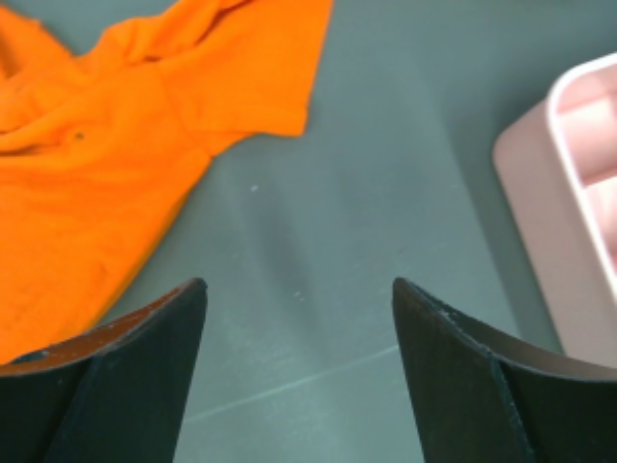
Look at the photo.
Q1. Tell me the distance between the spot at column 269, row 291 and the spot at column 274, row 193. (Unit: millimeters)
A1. Around 72 millimetres, point to point.

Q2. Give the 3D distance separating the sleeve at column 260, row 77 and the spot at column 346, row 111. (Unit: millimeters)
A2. Looks like 69 millimetres.

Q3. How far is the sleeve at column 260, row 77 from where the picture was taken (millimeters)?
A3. It's 281 millimetres away.

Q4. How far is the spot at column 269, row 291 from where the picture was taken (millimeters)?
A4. It's roughly 276 millimetres from the lens.

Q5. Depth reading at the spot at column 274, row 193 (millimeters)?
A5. Approximately 280 millimetres.

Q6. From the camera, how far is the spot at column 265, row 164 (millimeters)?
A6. I'd estimate 281 millimetres.

